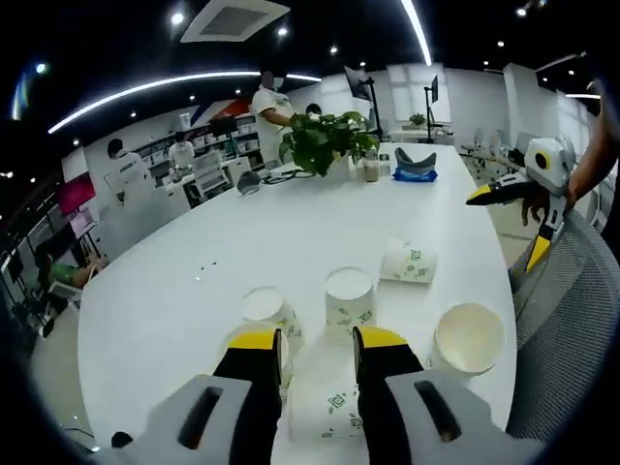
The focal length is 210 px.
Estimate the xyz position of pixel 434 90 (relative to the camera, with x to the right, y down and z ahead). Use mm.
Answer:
(1641, -1938, 1942)

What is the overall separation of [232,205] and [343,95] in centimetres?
567.5

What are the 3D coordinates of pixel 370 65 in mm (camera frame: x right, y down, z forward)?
(1591, -4744, 4235)

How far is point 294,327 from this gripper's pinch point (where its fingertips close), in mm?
117

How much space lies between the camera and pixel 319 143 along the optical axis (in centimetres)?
64.9

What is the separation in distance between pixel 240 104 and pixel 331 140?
6.365m

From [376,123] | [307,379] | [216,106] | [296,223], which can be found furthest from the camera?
[216,106]

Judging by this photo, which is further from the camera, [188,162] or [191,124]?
[191,124]

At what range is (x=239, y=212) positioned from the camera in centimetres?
73.1

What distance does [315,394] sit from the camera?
0.180 metres

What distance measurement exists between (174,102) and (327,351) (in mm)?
5960

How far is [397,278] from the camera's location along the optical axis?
0.945ft

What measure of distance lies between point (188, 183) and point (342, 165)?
261.3 cm

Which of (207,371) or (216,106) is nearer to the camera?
(207,371)

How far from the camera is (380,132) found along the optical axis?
1989 mm

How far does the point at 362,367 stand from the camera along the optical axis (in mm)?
72

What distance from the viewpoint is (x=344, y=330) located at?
0.729 feet

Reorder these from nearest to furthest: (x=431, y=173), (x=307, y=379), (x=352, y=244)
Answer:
(x=307, y=379) < (x=352, y=244) < (x=431, y=173)

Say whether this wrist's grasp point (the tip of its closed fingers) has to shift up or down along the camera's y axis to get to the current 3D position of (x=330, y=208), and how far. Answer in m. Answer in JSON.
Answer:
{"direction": "up", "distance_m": 0.120}

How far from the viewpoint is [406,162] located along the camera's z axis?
0.696 meters

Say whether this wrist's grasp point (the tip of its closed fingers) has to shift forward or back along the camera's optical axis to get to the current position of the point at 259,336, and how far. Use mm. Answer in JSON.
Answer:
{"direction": "back", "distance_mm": 30}

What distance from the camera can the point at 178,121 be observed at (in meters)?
3.837

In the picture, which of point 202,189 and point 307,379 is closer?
point 307,379

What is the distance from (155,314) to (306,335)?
1.105ft

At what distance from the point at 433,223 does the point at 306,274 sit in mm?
327

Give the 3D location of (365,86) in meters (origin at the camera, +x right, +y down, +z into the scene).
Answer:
(0.580, -1.653, 1.851)

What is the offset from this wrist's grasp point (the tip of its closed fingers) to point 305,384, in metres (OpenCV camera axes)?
(-0.008, 0.129, 0.069)
